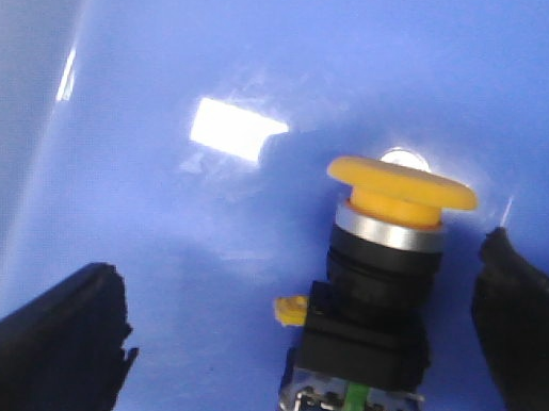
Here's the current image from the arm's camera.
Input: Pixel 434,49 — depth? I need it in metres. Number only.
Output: 0.150
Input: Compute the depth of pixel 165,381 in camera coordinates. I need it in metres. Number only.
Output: 0.167
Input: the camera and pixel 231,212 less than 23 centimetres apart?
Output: yes
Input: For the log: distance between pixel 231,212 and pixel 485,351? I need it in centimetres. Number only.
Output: 8.3
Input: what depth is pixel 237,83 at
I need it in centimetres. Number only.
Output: 15.8
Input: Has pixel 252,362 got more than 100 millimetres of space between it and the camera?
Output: yes
